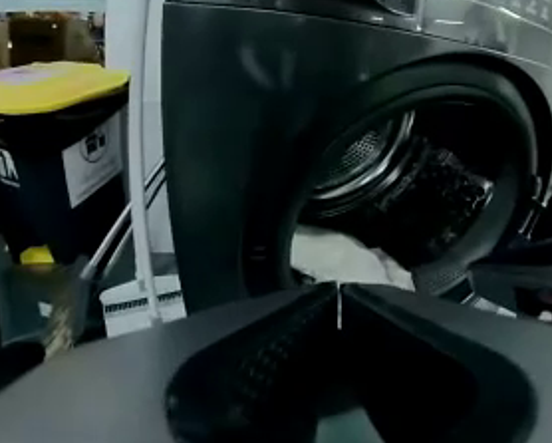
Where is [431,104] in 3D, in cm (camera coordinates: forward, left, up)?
(25.7, -15.6, 11.3)

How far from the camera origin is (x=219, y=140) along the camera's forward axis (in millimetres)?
239

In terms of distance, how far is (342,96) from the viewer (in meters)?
0.22

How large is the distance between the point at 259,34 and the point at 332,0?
0.205 ft

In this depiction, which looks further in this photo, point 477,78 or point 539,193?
point 539,193

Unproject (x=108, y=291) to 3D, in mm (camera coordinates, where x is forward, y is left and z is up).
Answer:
(734, 409, -183)

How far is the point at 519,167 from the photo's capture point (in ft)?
1.17

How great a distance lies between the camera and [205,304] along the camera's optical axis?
0.36m

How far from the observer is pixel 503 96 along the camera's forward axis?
259 millimetres

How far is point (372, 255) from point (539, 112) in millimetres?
323

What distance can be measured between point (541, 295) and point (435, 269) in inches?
14.67

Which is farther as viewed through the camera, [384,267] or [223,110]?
[384,267]

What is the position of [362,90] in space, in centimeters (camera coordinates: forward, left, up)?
(22.5, -7.1, 10.8)

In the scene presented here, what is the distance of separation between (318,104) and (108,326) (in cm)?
72.1

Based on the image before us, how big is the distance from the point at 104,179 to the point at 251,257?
69.1 centimetres

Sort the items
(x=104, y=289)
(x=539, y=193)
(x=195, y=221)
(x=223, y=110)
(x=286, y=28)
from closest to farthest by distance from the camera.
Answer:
(x=286, y=28) → (x=223, y=110) → (x=195, y=221) → (x=539, y=193) → (x=104, y=289)

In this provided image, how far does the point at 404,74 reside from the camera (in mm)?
223

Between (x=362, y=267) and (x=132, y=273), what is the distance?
0.60 metres

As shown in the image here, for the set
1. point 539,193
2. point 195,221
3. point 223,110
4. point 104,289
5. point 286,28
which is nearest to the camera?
point 286,28

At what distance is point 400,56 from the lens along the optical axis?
0.20m

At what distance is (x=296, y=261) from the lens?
443mm

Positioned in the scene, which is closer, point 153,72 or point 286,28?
point 286,28

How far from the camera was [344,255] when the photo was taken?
18.06 inches
